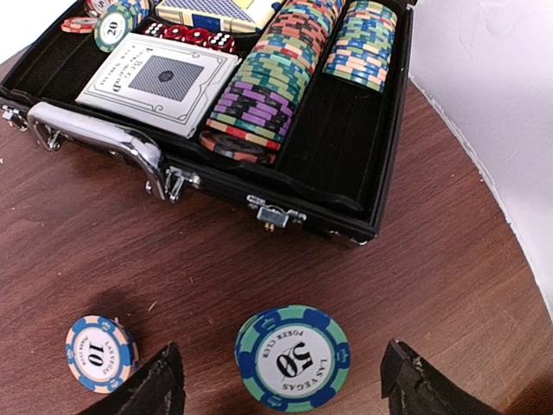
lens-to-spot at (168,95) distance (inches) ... 5.9
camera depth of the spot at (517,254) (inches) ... 6.1
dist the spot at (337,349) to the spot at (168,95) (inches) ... 6.0
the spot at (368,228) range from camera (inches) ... 4.8
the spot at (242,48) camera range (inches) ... 7.0
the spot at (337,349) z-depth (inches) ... 3.7
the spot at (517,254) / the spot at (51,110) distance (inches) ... 11.7
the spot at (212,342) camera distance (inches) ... 5.2
